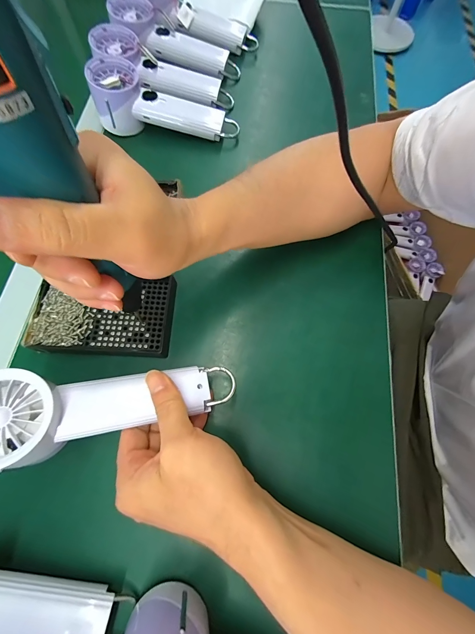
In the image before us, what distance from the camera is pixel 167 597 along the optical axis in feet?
0.657

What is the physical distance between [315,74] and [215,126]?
188 mm

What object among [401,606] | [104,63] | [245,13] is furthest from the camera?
[245,13]

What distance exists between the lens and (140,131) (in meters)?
0.382

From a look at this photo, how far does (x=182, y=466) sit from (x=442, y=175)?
0.303 metres

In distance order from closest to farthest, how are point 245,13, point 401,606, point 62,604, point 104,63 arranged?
point 401,606
point 62,604
point 104,63
point 245,13

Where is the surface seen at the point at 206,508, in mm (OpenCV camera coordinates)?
(-19, 118, 165)

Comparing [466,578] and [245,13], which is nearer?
[466,578]

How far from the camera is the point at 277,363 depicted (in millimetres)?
281

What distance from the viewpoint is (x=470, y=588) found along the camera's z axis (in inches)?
13.07

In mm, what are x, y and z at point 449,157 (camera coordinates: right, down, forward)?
(172, -129, 217)

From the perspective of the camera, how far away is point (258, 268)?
32.1 centimetres

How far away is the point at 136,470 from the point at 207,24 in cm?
61.4

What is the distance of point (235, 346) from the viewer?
287 millimetres

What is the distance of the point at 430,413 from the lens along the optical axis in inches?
14.45

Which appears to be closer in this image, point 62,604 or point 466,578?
point 62,604

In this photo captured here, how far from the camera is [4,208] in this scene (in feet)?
0.324

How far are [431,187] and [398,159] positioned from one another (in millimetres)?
39

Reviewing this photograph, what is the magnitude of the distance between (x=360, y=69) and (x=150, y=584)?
0.734 meters

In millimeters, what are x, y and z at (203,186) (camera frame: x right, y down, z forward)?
(-49, -188, 386)

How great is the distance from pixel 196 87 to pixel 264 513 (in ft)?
1.666

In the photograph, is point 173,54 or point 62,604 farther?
point 173,54

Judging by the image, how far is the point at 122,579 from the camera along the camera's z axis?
224mm
